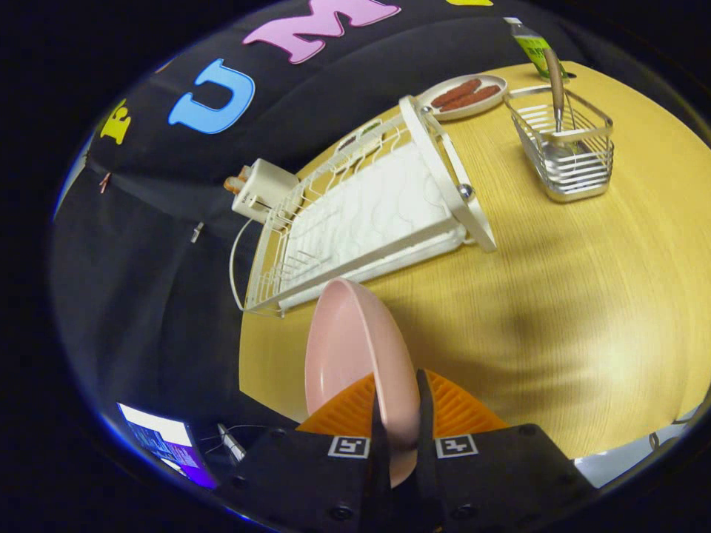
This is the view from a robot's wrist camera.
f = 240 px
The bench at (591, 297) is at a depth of 12 centimeters.
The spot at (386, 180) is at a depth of 37 centimeters.
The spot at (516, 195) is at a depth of 20 centimeters.
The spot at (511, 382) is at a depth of 14 centimeters.
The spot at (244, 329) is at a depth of 69 centimeters.
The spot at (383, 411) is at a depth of 8 centimeters.
